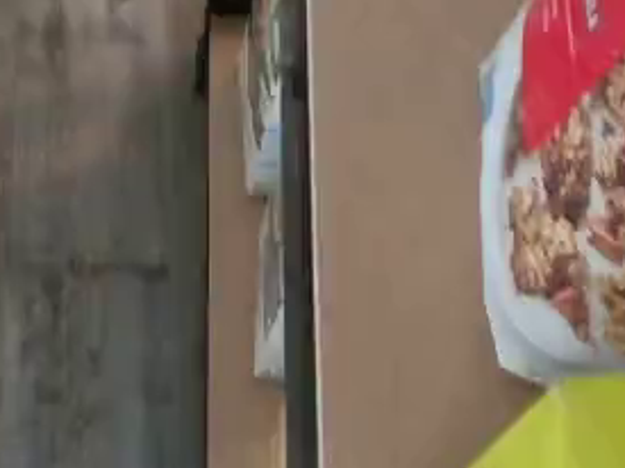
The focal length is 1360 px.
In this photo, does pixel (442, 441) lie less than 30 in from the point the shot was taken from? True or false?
true
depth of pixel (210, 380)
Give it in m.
roughly 1.039 m
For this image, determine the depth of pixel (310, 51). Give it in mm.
roughly 400 mm
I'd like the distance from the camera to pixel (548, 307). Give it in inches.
roughly 12.9 in
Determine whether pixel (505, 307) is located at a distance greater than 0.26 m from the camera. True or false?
true
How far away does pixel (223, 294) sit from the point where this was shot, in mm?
roughly 1075 mm
